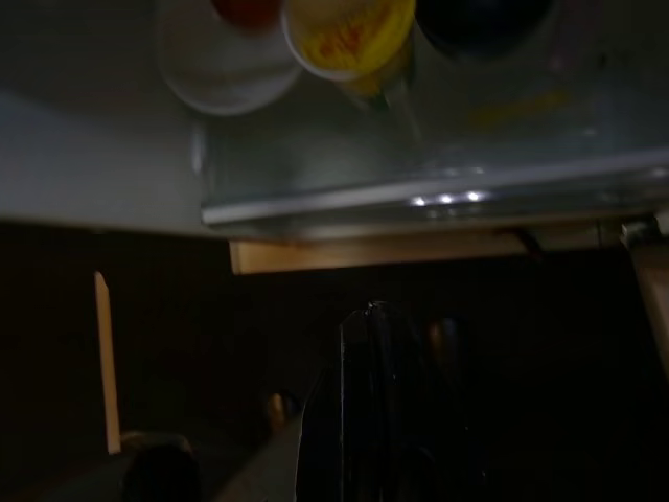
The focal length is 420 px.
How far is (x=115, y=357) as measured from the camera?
0.842 m

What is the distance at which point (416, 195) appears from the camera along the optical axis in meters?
0.342

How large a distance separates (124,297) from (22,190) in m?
0.619

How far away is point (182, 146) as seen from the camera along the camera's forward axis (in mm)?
419

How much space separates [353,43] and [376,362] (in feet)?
0.855

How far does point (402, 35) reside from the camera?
0.283 meters

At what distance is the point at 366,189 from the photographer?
0.357 meters

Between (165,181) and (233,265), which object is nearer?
(165,181)

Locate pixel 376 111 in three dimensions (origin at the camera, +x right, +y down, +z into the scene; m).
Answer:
(0.039, -0.120, 0.381)

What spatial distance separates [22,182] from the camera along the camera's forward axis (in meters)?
0.280

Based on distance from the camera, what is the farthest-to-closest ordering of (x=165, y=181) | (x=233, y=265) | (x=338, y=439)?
(x=233, y=265) > (x=165, y=181) > (x=338, y=439)

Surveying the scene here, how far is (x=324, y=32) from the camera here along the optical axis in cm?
29.4

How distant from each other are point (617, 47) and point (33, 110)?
0.437 metres

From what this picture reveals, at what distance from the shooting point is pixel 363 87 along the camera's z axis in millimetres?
315

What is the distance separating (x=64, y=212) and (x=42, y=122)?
0.064 m

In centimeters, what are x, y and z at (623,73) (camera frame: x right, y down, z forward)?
(23.1, -13.6, 33.6)

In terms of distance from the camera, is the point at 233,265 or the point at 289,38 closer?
the point at 289,38

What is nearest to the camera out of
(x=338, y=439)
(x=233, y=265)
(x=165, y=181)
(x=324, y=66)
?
(x=338, y=439)

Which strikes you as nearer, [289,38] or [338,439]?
[338,439]

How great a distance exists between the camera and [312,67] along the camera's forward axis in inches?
10.97

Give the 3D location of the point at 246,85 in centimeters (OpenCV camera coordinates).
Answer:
(-7.9, -14.4, 38.3)

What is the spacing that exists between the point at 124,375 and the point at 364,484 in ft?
2.962

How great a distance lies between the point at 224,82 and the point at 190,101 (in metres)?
0.038
